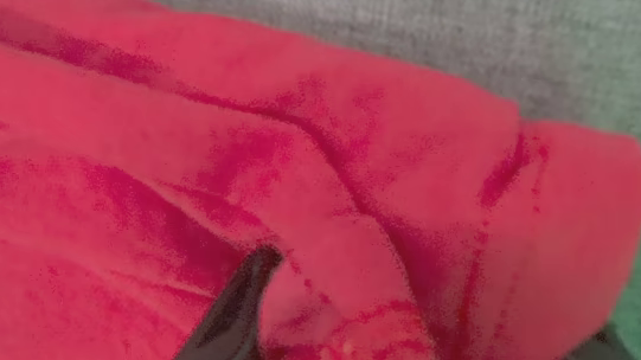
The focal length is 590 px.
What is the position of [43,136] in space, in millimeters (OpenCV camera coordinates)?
(-45, -7, 101)

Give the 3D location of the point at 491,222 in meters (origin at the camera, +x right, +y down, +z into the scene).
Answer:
(0.023, 0.006, 0.076)

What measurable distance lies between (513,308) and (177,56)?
6.3cm

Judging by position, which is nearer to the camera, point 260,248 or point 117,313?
point 260,248

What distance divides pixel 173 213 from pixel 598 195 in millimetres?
66

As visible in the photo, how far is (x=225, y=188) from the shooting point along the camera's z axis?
0.091 metres

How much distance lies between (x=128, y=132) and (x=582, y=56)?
0.225 feet

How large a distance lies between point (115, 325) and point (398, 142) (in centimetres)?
6.8

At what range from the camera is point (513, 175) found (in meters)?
0.075

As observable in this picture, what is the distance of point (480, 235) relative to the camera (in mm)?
77

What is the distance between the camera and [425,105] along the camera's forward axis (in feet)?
0.259

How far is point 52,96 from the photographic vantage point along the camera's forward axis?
3.83 inches

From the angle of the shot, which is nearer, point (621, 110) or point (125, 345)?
point (621, 110)

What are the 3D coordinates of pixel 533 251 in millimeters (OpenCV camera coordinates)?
(28, 9, 74)

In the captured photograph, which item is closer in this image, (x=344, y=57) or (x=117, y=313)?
(x=344, y=57)

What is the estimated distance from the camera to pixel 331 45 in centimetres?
8.7

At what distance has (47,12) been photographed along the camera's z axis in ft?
0.345

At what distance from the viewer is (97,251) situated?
0.106m

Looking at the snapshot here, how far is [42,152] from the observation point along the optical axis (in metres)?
0.106

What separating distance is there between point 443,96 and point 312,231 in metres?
0.026
